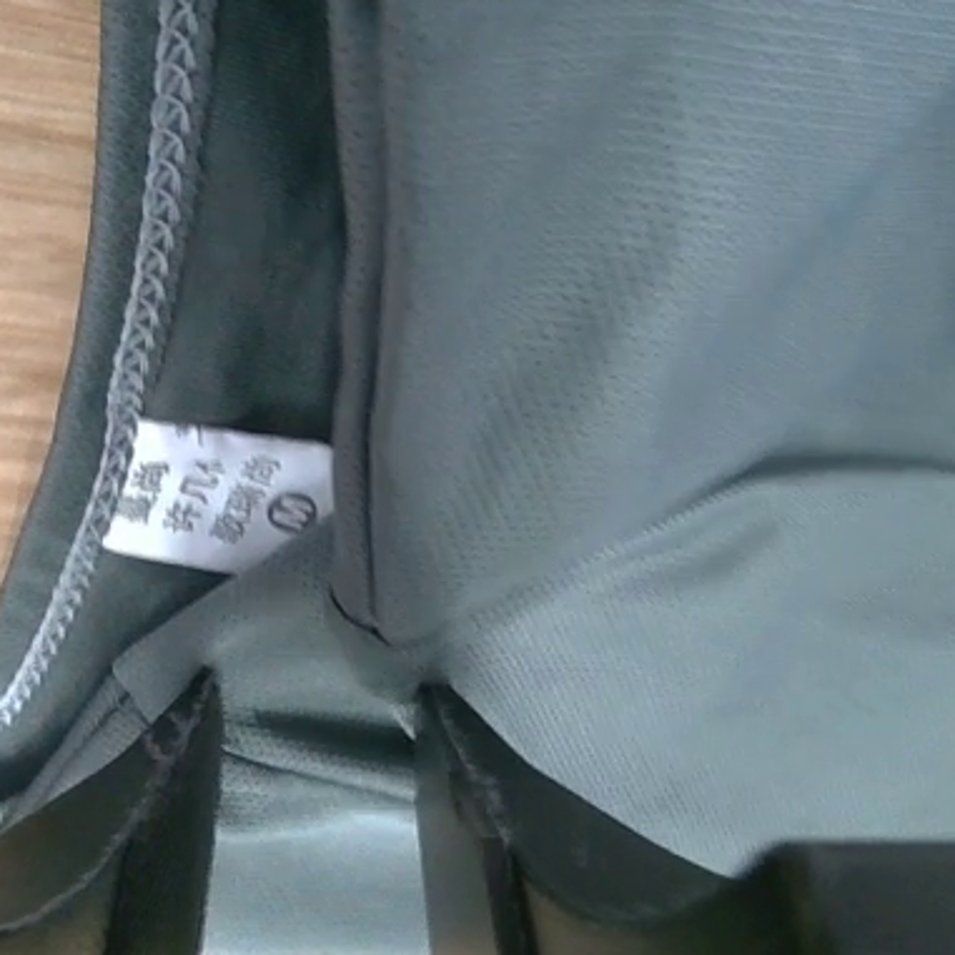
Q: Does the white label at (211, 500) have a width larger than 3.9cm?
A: No
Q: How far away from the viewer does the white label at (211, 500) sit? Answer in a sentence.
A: Its depth is about 12.9cm.
